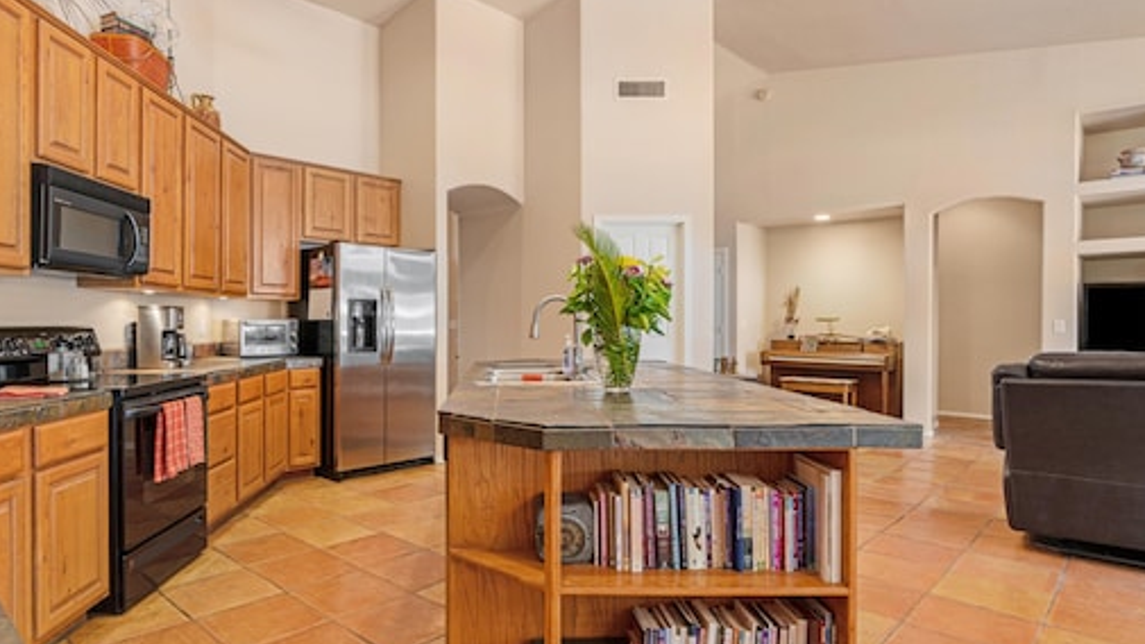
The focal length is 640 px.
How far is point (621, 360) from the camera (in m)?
2.264
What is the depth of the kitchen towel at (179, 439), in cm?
287.7
